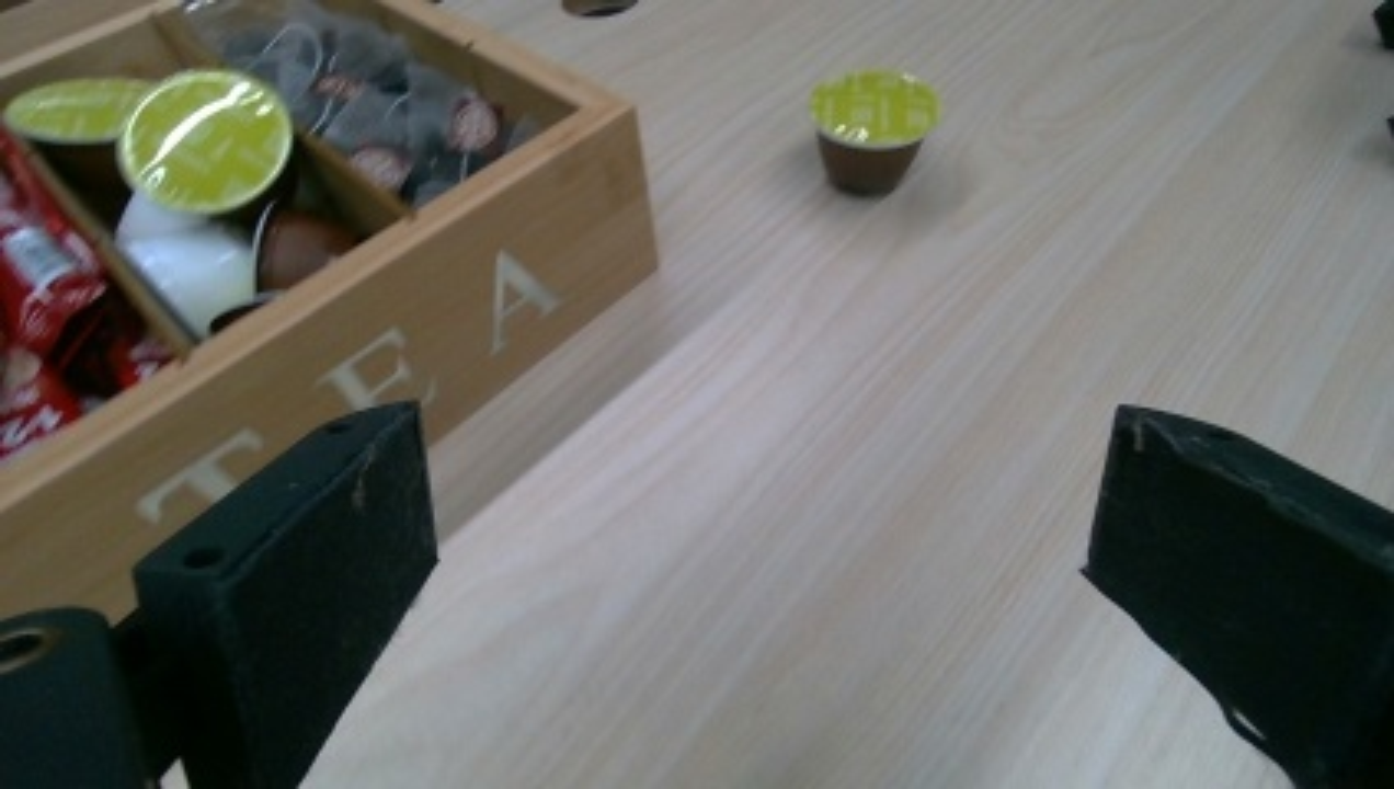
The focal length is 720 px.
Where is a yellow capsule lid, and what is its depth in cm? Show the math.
Position in the image: (205, 139)
Opposite edges: (120, 141), (290, 141)
Span in the image = 290 − 120 = 170 px
True span ≈ 5.5 cm
Distance from the camera = focal length × true span ÷ span in the image = 720 × 5.5 ÷ 170 = 23.3 cm
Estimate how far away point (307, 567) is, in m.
0.066
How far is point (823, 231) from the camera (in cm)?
30.2
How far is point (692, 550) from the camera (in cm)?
22.2
